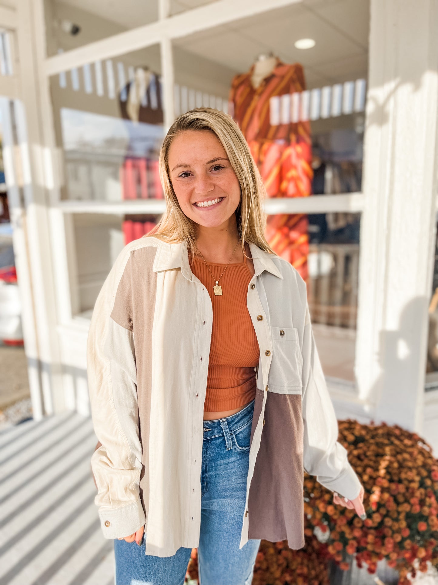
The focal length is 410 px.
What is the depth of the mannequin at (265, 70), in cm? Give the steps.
Endpoints: (272, 53), (253, 86)
True span ≈ 22.5 cm
Span in pixels = √((272 − 253)² + (86 − 53)²) = 38 px
Depth = focal length × true span / span in pixels = 410 × 22.5 / 38 = 242.8 cm
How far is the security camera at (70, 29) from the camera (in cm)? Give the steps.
Endpoints: (60, 23), (80, 31)
True span ≈ 14.9 cm
Span in pixels = √((80 − 60)² + (31 − 23)²) = 22 px
Depth = focal length × true span / span in pixels = 410 × 14.9 / 22 = 277.7 cm
